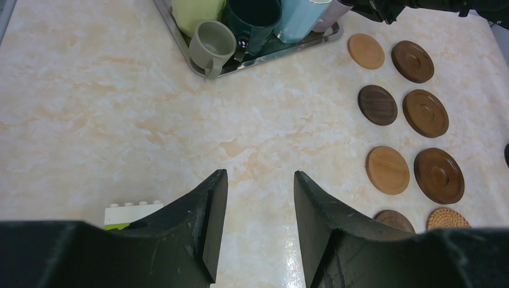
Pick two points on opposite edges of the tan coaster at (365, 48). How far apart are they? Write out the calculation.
Real size: about 9.0 cm
Edges: (351, 36), (380, 66)
Size in pixels = sqrt((380 - 351)^2 + (66 - 36)^2) = 42 px
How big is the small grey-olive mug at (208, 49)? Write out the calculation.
Real size: about 7.6 cm
Edges: (198, 65), (225, 25)
Size in pixels = sqrt((225 - 198)^2 + (65 - 25)^2) = 48 px
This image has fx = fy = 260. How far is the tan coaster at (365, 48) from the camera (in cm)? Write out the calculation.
Distance from the camera = focal length * real size / size in pixels = 260 * 9.0 / 42 = 55.7 cm
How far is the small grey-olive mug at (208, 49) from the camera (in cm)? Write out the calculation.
Distance from the camera = focal length * real size / size in pixels = 260 * 7.6 / 48 = 41.2 cm
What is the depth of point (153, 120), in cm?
37.9
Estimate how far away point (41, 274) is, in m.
0.029
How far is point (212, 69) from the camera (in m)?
0.380
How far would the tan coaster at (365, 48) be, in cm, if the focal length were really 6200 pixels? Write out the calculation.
Distance from the camera = focal length * real size / size in pixels = 6200 * 9.0 / 42 = 1328.6 cm
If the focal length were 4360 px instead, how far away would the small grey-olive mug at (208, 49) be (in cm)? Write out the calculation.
Distance from the camera = focal length * real size / size in pixels = 4360 * 7.6 / 48 = 690.3 cm
